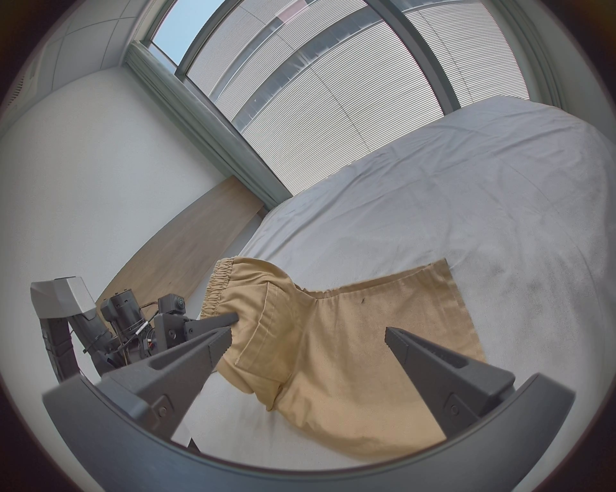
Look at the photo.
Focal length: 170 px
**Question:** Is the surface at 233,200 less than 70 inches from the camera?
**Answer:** Yes.

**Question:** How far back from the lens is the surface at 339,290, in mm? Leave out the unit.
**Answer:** 318

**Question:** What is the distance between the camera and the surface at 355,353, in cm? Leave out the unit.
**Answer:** 21.6

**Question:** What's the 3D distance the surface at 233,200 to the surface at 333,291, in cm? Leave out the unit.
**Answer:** 121.0

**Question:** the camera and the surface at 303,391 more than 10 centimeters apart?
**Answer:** Yes.

